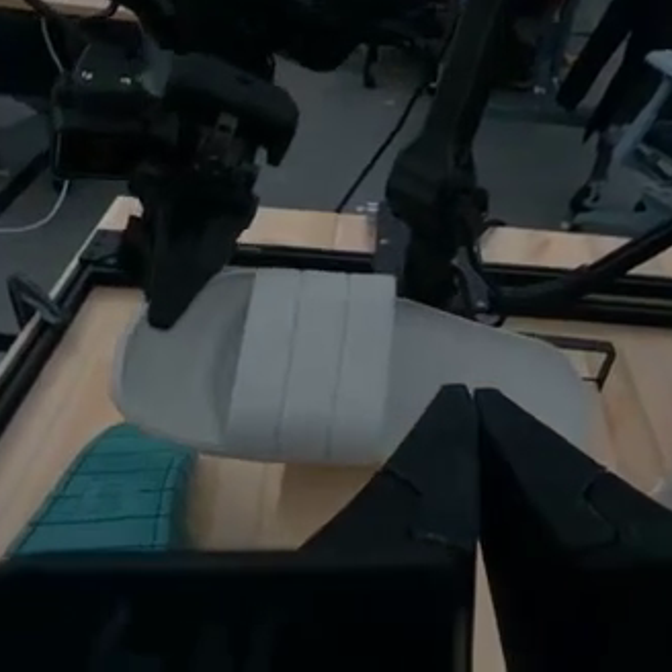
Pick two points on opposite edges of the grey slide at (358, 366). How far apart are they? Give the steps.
Real span: about 10.1 cm
Opposite edges: (353, 465), (363, 273)
Span in pixels = sqrt((363 - 353)^2 + (465 - 273)^2) = 192 px
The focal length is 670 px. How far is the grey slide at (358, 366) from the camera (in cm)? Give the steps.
Depth = focal length * real span / span in pixels = 670 * 10.1 / 192 = 35.2 cm
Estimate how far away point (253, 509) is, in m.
0.52
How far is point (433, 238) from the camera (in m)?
0.67
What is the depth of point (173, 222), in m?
0.34
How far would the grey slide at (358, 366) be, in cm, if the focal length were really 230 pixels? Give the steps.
Depth = focal length * real span / span in pixels = 230 * 10.1 / 192 = 12.1 cm
